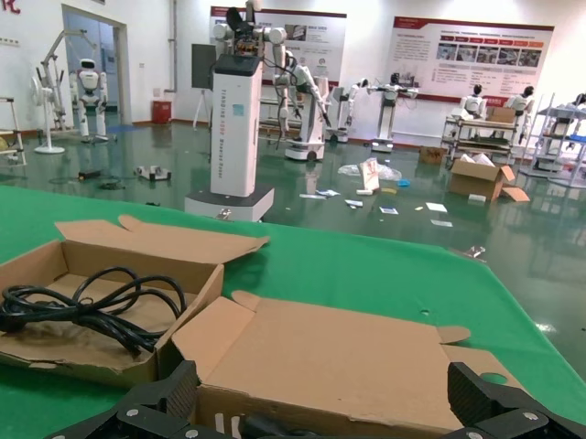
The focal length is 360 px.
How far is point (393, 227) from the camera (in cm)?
320.3
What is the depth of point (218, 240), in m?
0.659
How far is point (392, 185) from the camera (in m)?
4.663
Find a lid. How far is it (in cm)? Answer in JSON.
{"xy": [147, 238], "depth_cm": 64.5}
